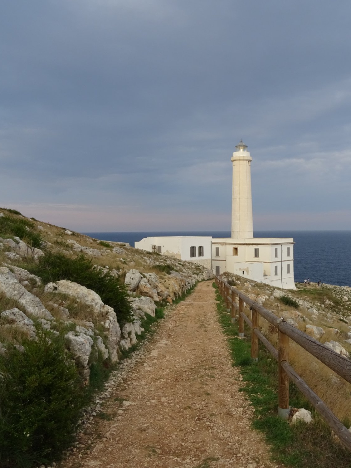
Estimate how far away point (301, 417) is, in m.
4.562
